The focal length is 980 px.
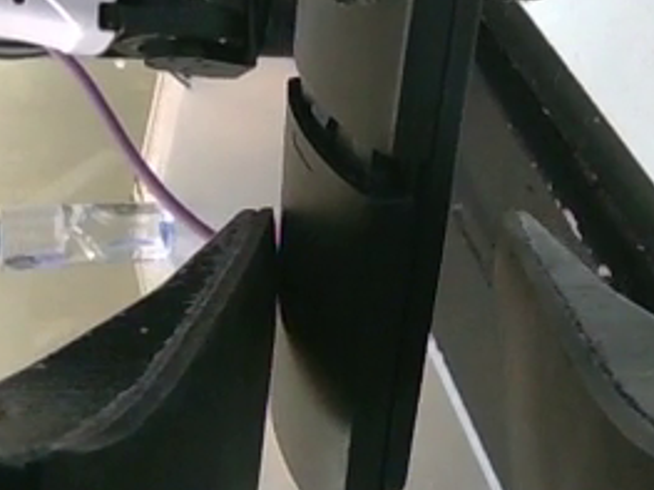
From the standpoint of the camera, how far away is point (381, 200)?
116mm

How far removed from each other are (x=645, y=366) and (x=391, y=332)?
4.6 cm

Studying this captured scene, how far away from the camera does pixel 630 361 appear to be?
3.36 inches

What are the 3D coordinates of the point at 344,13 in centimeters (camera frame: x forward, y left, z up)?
(11.8, -0.2, 2.9)

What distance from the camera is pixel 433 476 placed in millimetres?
493

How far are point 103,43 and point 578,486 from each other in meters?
0.391

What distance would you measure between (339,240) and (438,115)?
0.073 feet

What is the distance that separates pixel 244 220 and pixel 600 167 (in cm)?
27.0

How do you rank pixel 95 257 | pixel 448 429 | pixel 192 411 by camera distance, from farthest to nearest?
pixel 95 257 > pixel 448 429 > pixel 192 411

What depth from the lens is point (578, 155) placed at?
386mm

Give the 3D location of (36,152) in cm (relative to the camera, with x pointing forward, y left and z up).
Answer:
(105.4, 30.9, 10.0)

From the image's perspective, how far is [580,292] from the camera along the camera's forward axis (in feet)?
0.342

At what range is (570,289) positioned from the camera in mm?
105

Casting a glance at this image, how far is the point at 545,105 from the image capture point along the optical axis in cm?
40.3

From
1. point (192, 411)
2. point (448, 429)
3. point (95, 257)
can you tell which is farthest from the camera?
point (95, 257)

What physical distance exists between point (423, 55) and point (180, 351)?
0.042 m

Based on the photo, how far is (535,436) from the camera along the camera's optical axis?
4.10 inches

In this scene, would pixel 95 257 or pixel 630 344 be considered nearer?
pixel 630 344

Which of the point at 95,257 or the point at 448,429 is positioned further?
the point at 95,257

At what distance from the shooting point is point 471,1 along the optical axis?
10.4 centimetres

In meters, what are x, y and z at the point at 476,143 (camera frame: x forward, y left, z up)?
(0.437, -0.068, 0.047)

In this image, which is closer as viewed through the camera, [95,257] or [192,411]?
[192,411]

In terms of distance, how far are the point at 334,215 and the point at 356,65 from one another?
1.9 cm
